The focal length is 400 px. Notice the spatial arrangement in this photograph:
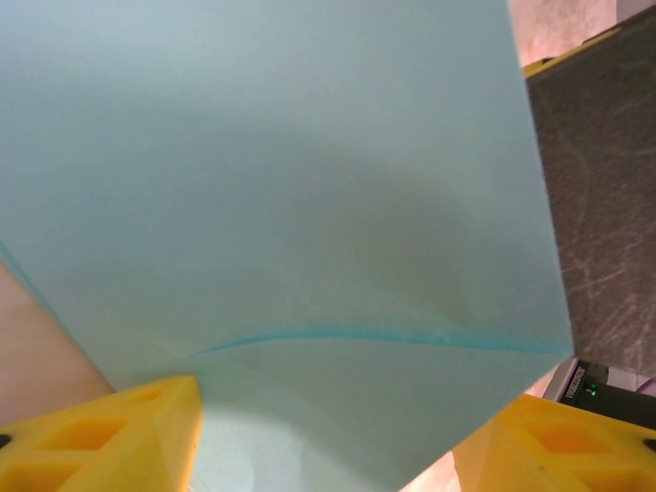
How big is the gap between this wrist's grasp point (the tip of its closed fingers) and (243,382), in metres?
0.019

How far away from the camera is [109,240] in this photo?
0.277 ft

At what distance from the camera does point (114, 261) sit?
86 millimetres

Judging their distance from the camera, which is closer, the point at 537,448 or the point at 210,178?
the point at 537,448

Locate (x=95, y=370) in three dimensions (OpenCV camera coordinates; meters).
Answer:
(-0.051, 0.027, 0.091)

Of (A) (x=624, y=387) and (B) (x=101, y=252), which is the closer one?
(B) (x=101, y=252)

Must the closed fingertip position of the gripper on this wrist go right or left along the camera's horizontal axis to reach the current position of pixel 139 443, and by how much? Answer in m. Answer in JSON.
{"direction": "left", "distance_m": 0.030}

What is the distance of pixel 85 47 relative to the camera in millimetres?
79

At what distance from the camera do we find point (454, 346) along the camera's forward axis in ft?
0.261

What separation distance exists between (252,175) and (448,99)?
0.040 meters

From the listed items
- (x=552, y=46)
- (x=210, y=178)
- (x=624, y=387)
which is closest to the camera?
(x=210, y=178)

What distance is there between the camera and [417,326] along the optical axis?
0.269ft

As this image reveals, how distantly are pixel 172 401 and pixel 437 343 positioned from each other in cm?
5.3

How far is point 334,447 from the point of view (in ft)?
0.304

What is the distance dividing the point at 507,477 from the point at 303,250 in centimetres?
5.5

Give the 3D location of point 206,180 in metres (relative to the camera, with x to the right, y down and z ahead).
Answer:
(-0.024, -0.014, 0.083)

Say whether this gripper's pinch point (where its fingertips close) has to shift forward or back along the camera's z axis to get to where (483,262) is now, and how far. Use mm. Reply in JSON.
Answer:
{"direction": "back", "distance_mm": 20}

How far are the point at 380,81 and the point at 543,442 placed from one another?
0.071 metres

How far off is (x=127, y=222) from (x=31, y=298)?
2.4 centimetres

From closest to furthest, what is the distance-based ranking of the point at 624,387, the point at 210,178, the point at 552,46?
the point at 210,178 → the point at 552,46 → the point at 624,387

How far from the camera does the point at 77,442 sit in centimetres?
7.1

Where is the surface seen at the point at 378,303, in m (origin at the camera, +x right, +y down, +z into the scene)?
(0.012, 0.011, 0.084)

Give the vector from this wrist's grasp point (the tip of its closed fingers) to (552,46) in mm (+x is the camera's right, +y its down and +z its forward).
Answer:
(164, -178, 190)

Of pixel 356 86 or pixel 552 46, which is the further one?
pixel 552 46

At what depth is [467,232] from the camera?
0.243 feet

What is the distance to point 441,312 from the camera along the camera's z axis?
3.12 inches
